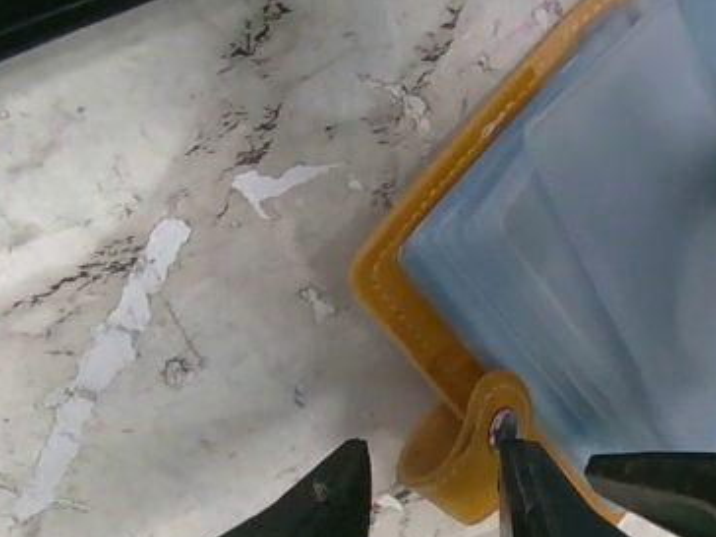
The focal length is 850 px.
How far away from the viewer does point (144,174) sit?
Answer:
It's 15.9 cm away.
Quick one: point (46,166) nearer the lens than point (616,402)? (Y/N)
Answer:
Y
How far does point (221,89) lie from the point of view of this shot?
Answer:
Estimated at 16.0 cm.
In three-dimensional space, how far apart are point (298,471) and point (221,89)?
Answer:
Roughly 7.9 cm in a straight line.
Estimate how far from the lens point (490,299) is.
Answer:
Around 17.0 cm.
